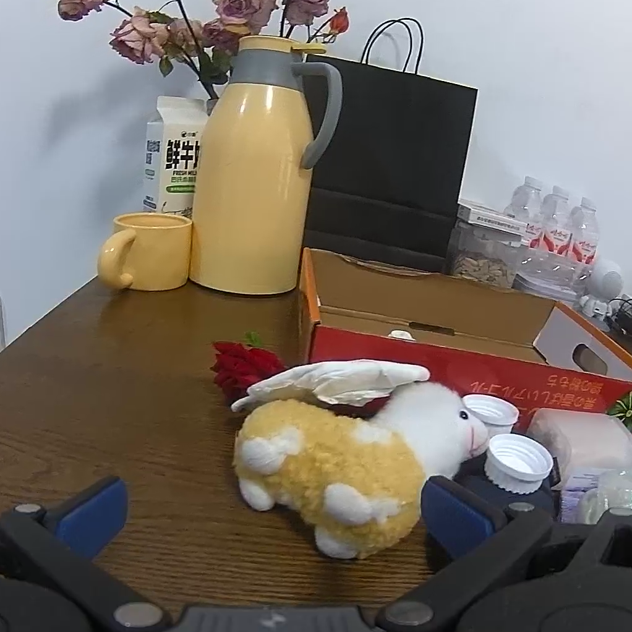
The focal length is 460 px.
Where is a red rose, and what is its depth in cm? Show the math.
Position in the image: (243, 363)
Opposite edges: (214, 378), (263, 348)
Apparent size = sqrt((263 - 214)^2 + (378 - 348)^2) = 57 px
True size: about 4.0 cm
Depth = focal length * true size / apparent size = 460 * 4.0 / 57 = 32.3 cm
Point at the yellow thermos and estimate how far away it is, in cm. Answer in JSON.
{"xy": [255, 169], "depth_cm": 47.0}
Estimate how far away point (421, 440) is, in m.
0.217
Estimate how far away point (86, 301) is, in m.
0.467
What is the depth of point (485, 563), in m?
0.072
